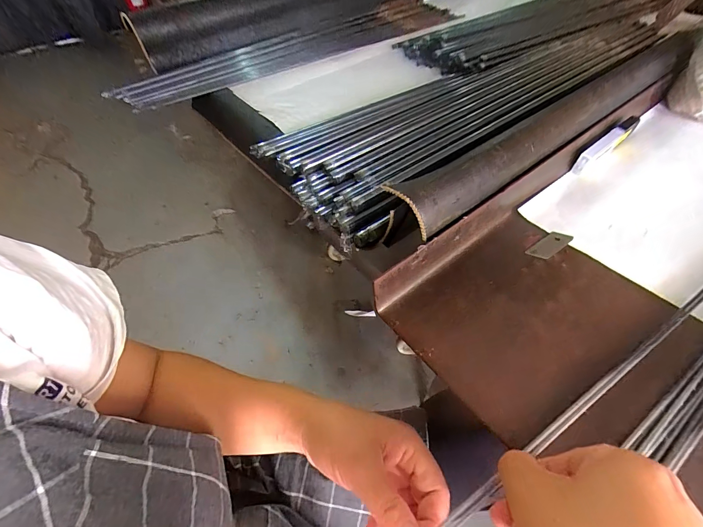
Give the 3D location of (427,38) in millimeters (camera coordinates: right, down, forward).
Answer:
(138, -409, 585)

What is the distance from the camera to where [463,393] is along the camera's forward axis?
231 mm

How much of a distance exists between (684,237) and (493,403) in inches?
10.15

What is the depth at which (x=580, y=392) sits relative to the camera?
0.730ft

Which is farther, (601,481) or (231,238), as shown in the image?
(231,238)

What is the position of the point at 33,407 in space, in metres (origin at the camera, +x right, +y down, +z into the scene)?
(-0.157, 0.071, 0.159)

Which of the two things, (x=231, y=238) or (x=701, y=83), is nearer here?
(x=701, y=83)

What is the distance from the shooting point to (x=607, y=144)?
0.37 metres

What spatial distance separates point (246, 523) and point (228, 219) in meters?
1.45

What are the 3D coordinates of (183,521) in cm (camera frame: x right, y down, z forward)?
(-9.9, 15.2, 19.0)

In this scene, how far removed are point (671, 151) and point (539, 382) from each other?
1.204ft

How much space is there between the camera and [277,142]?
434 millimetres

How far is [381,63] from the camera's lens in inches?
23.47

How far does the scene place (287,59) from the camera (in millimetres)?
591

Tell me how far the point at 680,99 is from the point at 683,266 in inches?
12.40

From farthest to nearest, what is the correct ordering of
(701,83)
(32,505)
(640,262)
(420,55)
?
1. (420,55)
2. (701,83)
3. (640,262)
4. (32,505)

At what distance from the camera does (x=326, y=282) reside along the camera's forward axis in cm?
136.2

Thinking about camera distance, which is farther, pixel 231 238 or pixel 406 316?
pixel 231 238

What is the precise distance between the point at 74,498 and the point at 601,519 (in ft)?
0.75

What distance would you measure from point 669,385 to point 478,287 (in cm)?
13.7

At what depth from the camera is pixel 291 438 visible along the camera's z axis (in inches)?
10.17

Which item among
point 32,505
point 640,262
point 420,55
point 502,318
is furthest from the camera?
point 420,55

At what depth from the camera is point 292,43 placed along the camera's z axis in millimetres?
608
